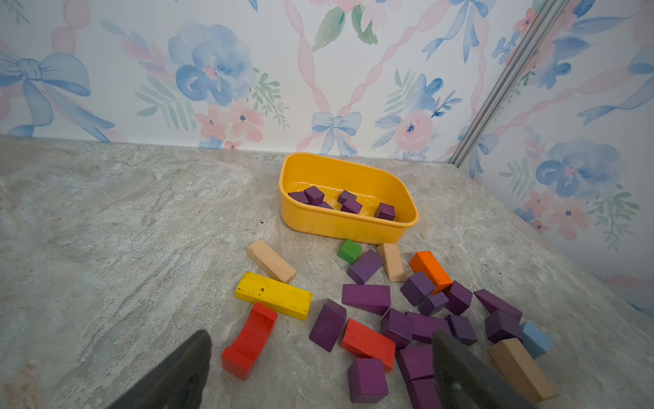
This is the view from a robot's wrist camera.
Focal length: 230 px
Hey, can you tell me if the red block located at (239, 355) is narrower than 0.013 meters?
no
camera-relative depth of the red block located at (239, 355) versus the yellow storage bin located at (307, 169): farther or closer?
closer
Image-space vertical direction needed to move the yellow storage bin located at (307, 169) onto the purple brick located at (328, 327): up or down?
down
